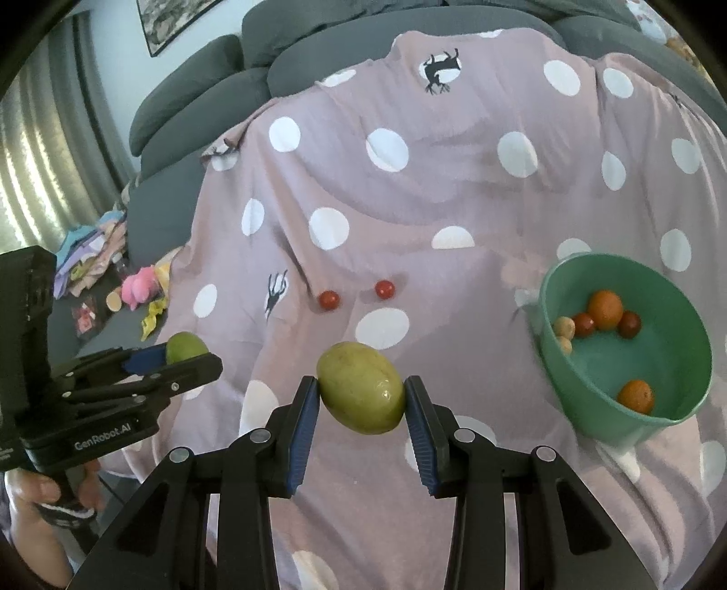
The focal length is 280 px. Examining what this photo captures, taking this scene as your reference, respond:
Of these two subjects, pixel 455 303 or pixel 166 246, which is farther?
pixel 166 246

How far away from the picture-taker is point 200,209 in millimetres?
491

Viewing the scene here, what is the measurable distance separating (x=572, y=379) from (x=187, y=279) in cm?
62.5

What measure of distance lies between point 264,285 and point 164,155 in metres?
0.705

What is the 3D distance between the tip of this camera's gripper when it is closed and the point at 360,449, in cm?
10.3

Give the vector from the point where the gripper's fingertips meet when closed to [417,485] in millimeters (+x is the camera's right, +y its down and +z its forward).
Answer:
(40, 96, 50)

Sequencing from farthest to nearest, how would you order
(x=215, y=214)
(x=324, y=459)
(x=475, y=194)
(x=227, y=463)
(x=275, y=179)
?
1. (x=215, y=214)
2. (x=275, y=179)
3. (x=475, y=194)
4. (x=324, y=459)
5. (x=227, y=463)

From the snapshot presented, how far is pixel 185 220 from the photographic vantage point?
0.579 meters

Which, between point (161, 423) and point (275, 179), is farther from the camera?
point (275, 179)

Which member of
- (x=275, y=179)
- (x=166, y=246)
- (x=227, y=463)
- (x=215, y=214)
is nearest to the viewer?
(x=227, y=463)

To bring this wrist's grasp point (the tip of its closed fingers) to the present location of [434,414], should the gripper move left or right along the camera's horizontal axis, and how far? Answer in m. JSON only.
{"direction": "right", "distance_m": 0.023}

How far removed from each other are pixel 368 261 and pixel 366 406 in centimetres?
32.3

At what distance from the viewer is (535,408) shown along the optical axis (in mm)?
173

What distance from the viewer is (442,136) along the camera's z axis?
33.7 centimetres

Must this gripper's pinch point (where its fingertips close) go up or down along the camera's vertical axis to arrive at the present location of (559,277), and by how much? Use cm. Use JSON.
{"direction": "up", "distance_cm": 7.1}

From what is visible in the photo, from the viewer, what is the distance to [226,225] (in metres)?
0.495

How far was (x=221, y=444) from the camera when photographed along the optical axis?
0.855ft

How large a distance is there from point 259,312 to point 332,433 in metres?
0.257

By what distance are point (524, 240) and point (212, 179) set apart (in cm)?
60.9

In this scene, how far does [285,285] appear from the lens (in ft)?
1.256

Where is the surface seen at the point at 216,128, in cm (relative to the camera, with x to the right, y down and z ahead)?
(-39.9, -49.8, 56.6)

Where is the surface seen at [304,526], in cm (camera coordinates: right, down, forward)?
(-4.8, 17.9, 17.7)

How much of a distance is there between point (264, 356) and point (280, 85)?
62.5 centimetres

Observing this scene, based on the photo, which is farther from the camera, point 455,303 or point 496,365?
point 455,303

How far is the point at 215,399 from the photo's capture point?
31.7 cm

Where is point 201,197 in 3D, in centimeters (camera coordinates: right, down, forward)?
(-34.3, -24.3, 48.9)

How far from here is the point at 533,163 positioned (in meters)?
0.319
